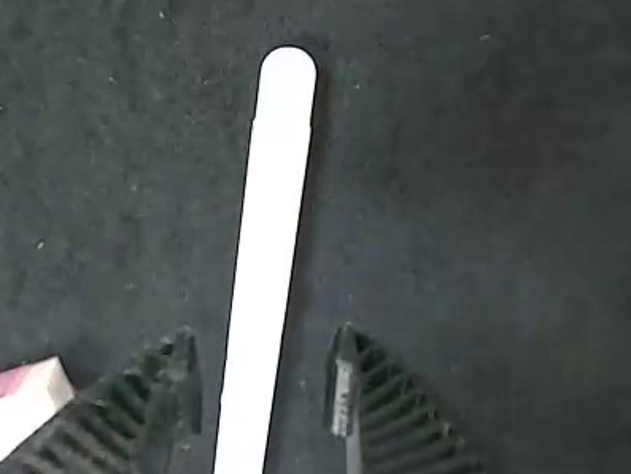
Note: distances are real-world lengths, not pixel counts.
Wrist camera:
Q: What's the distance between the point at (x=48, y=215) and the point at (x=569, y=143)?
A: 11.5cm
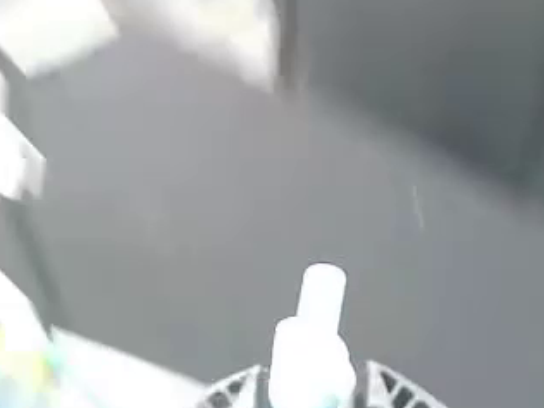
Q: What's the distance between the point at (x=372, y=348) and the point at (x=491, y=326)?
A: 7.7cm
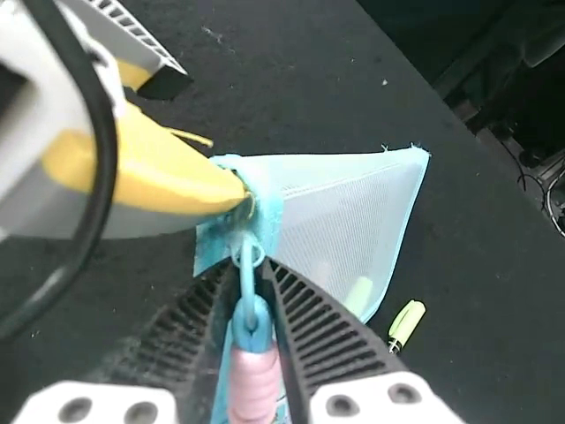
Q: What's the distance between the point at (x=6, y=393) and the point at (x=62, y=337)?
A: 4.0cm
